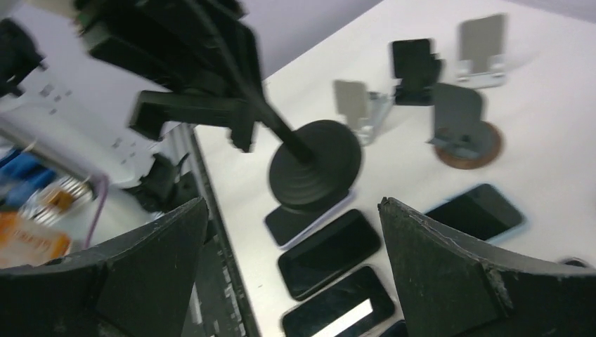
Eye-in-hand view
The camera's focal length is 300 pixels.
> what's the camera-frame offset from the round wood-based stand at (458, 163) to the black phone stand at (417, 63) (left/right, up/down, forward/back)? Answer in inches.
left by 1.4 in, up by 6.5 in and forward by 2.5 in
> Going from the round wood-based stand at (458, 163) to the small light-grey phone stand at (481, 57), what are the camera-frame left/right, up/down and forward/back distances? Answer in inches.
right by 2.6 in, up by 6.8 in and forward by 2.1 in
> Does the black phone stand at (417, 63) come in wider than 5.1 in? Write 1 for yes and 0 for no.
0
